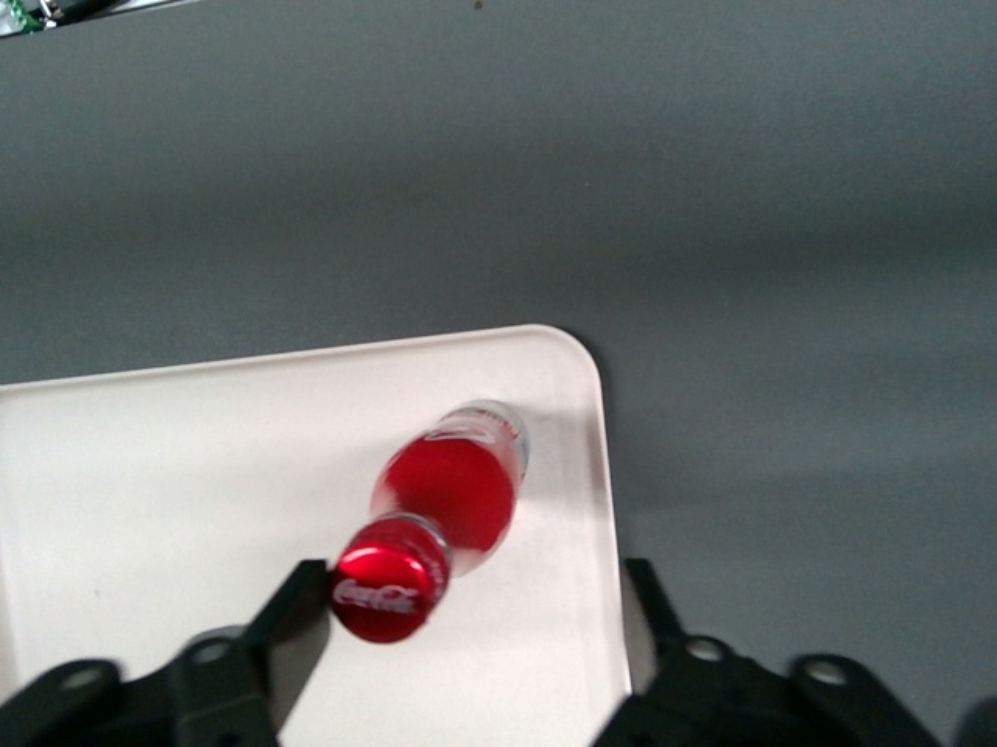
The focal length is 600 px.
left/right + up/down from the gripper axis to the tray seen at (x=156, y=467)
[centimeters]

19.5 centimeters left, 2.6 centimeters down.

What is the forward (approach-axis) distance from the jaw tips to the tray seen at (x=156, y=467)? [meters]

0.191 meters.

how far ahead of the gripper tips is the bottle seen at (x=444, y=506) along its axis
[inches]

1.5 inches.

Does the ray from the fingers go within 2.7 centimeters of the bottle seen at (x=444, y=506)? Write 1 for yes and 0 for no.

1

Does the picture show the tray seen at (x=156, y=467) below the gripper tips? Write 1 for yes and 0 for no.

0.

